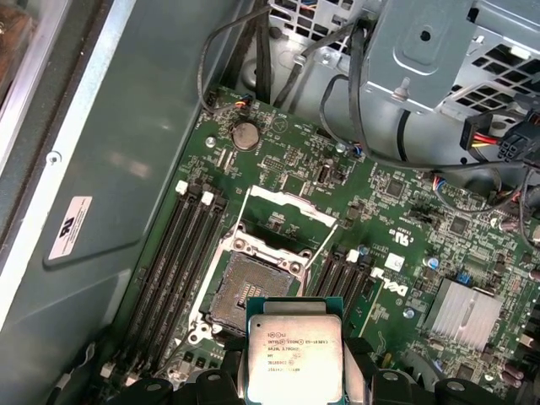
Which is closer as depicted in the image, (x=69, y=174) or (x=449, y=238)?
(x=69, y=174)

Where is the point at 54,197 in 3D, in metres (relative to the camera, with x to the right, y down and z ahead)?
(-0.073, -0.003, 0.112)

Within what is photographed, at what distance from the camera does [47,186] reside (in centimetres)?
11.1

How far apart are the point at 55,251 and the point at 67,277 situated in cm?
2.8

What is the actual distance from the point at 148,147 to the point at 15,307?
4.05 inches

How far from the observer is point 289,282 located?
10.11 inches

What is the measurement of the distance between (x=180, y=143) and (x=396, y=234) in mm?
181

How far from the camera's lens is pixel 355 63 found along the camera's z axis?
185 mm

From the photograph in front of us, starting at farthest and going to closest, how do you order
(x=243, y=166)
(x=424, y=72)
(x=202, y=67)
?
(x=243, y=166) > (x=202, y=67) > (x=424, y=72)

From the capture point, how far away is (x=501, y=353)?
0.262 meters

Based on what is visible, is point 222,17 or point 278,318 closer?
point 278,318

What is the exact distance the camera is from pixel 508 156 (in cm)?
17.7

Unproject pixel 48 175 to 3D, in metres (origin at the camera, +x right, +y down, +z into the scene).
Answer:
(-0.074, -0.011, 0.111)

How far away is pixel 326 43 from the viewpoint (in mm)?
250

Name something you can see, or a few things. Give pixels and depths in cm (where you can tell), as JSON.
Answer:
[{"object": "cpu cover", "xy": [287, 202], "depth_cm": 25.9}, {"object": "socket", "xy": [250, 292]}]

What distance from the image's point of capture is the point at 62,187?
0.428 ft

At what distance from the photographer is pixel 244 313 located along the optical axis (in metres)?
0.258

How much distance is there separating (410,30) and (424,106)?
41 mm
